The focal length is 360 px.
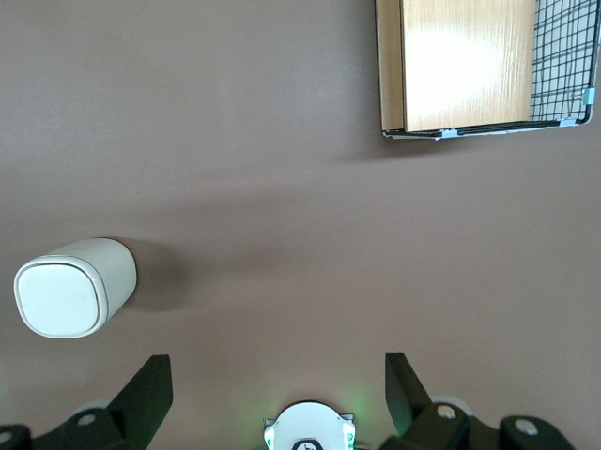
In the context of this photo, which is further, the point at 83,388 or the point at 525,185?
the point at 83,388

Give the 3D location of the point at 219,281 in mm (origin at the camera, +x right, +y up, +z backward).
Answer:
(-160, -105, -677)

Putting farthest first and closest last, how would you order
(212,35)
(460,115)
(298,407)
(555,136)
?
(298,407), (555,136), (212,35), (460,115)

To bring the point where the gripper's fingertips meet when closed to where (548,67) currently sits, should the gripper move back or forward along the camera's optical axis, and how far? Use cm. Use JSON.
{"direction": "forward", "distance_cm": 27.5}

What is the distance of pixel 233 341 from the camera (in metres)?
0.709

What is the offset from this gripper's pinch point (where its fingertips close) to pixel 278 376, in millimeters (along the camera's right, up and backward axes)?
(-43, -252, -574)

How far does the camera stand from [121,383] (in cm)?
73.3

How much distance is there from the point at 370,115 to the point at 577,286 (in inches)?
20.23

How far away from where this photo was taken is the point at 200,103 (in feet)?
1.964

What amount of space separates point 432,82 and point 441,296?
410 millimetres

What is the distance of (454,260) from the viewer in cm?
66.8

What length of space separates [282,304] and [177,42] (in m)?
0.485

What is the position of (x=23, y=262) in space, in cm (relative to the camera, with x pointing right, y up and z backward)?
(-52.3, -6.8, -66.7)

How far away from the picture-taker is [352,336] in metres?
0.706

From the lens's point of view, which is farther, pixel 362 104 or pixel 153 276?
pixel 153 276

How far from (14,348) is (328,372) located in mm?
626

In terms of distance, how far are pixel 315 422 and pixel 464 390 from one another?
311 mm

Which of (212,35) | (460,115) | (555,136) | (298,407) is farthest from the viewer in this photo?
(298,407)

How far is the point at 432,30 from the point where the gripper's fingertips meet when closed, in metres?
0.428

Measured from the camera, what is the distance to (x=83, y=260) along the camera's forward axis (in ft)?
1.755

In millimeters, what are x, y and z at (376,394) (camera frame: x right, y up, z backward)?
(147, -347, -739)

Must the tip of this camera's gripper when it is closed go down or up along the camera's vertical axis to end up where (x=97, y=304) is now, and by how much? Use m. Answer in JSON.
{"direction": "down", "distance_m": 0.065}

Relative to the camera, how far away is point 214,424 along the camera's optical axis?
758mm

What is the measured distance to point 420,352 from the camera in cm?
71.5

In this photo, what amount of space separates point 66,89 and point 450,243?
0.712 metres

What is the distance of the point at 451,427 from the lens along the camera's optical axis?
88 millimetres
